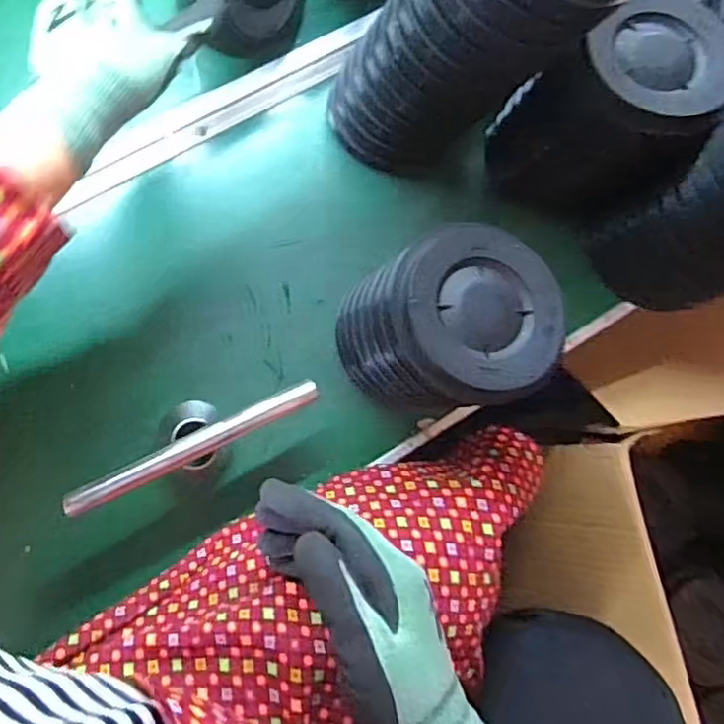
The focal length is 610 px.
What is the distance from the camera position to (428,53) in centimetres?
44.1

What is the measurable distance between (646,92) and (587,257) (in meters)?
0.178

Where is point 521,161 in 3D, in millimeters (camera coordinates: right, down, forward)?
(145, -196, 593)

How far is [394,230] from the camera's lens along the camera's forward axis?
55.4 cm

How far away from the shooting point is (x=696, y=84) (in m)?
0.473

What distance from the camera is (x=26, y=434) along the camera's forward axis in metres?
0.470

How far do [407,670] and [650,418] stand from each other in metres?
0.521

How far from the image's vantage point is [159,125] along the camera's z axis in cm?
51.6

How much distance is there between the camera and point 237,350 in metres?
0.527

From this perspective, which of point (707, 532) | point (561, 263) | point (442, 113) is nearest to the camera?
point (442, 113)

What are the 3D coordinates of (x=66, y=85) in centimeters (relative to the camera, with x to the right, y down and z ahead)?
(-16.6, -15.6, 29.4)

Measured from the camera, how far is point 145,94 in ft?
1.058

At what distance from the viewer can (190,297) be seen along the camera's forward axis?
1.718 ft

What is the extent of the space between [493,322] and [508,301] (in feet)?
0.061

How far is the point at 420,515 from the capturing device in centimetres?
46.9

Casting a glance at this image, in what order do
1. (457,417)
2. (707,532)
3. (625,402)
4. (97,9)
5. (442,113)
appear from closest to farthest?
(97,9)
(442,113)
(457,417)
(625,402)
(707,532)

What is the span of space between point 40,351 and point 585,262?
50.5 centimetres

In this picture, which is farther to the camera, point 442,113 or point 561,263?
point 561,263

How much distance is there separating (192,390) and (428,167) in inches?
11.33

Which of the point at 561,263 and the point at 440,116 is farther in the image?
the point at 561,263

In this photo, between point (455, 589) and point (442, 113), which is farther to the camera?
point (442, 113)

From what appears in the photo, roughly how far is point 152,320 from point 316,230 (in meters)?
0.170

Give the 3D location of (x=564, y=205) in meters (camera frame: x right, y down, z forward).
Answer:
(0.179, -0.151, 0.594)
